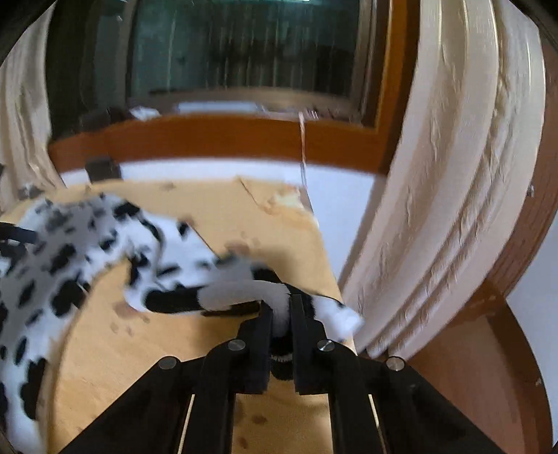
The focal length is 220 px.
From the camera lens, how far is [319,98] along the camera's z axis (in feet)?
1.516

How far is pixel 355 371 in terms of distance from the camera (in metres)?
0.058

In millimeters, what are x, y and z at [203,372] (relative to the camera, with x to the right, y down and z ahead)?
(-25, 46, 58)

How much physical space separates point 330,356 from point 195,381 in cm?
4.9

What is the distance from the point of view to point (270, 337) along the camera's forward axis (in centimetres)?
8.5

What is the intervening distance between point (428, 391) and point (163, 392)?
0.281ft

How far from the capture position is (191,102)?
0.461 m

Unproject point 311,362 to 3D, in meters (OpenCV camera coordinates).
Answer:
(0.011, 0.048, 0.069)

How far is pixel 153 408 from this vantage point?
4.1 cm

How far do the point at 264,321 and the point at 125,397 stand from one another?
0.067 meters

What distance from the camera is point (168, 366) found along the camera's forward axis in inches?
2.37

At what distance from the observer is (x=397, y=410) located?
0.140 ft

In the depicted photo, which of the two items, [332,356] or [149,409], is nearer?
[149,409]

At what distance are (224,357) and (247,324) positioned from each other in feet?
0.086

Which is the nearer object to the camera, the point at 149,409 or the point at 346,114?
the point at 149,409

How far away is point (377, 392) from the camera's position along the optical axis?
5.8cm

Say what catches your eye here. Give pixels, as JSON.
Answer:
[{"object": "tan counter", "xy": [132, 350]}, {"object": "black-and-white spotted garment", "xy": [63, 273]}, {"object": "cream curtain", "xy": [456, 176]}]

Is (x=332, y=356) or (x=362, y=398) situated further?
(x=332, y=356)
